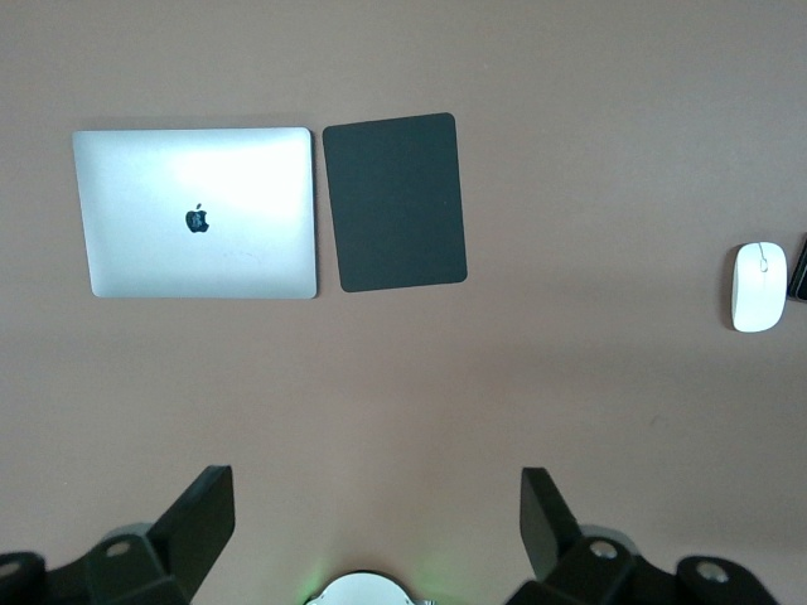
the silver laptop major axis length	304 mm.
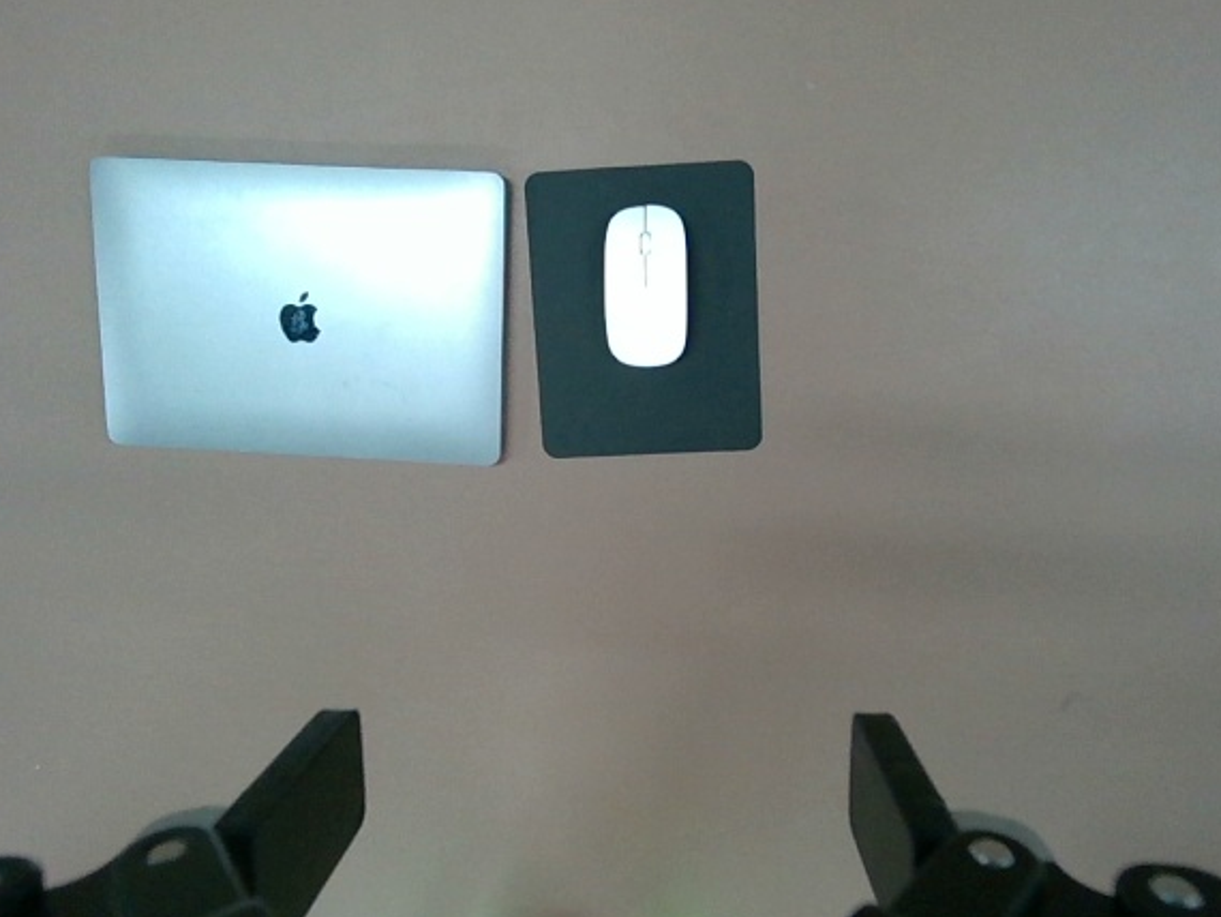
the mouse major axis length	115 mm.
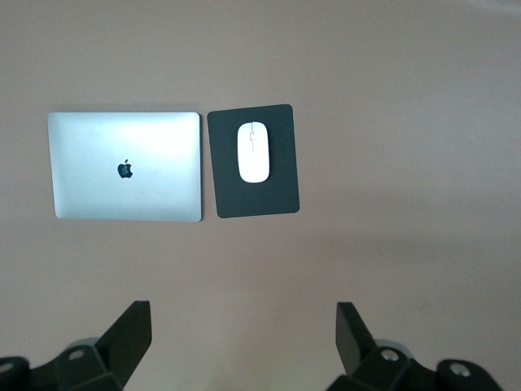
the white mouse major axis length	113 mm.
